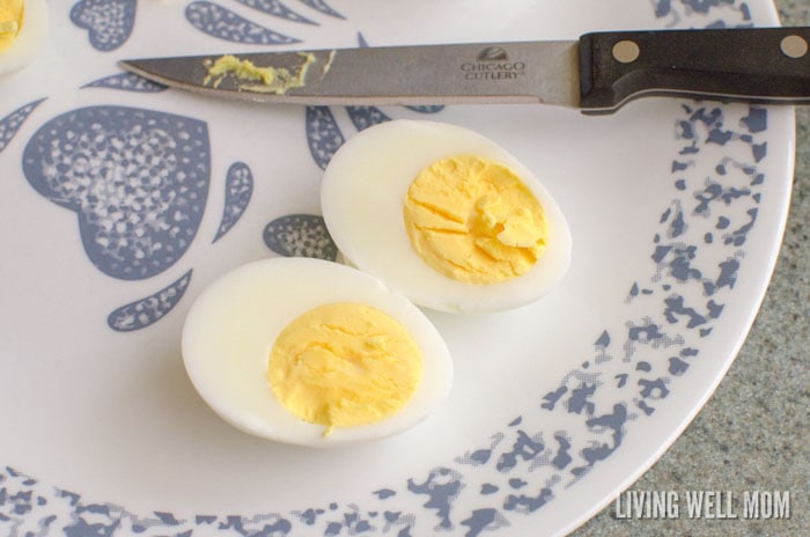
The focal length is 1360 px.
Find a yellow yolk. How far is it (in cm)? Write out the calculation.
Pixel: (344, 366)
Opposite edges: (269, 368), (421, 363)
Span in pixels = √((421 - 269)² + (368 - 363)²) = 152 px
Real span ≈ 3.1 cm
Distance = focal length · real span / span in pixels = 1360 · 3.1 / 152 = 27.7 cm
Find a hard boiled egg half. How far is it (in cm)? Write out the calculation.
Pixel: (314, 353)
Opposite edges: (184, 330), (450, 379)
Span in pixels = √((450 - 184)² + (379 - 330)²) = 270 px
Real span ≈ 5.5 cm
Distance = focal length · real span / span in pixels = 1360 · 5.5 / 270 = 27.7 cm
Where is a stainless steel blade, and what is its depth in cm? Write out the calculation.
Pixel: (385, 75)
Opposite edges: (122, 65), (576, 72)
Span in pixels = √((576 - 122)² + (72 - 65)²) = 454 px
Real span ≈ 10.5 cm
Distance = focal length · real span / span in pixels = 1360 · 10.5 / 454 = 31.5 cm
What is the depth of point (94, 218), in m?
0.306
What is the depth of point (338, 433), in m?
0.272
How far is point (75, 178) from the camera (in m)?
0.309
